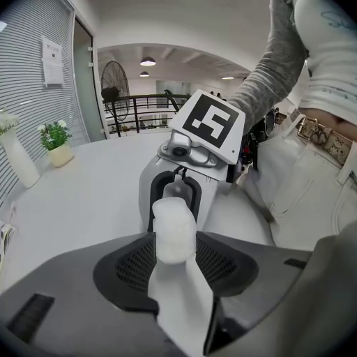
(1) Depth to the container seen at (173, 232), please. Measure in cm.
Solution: I'd say 9.9 centimeters.
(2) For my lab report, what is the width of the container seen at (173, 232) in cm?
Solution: About 4.2 centimeters across.
